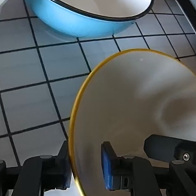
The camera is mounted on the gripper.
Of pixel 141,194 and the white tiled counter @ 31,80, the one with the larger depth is the white tiled counter @ 31,80.
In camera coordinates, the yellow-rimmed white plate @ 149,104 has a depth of 19.9 centimetres.
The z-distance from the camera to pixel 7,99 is 18.9 centimetres.
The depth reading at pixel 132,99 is 19.1 centimetres.
